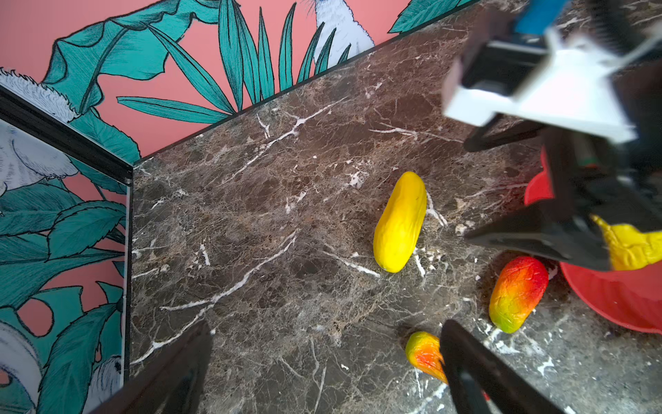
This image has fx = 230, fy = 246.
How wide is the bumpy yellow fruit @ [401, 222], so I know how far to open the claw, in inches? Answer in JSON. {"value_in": 1.9}
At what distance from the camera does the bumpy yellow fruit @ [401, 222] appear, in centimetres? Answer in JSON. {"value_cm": 27.5}
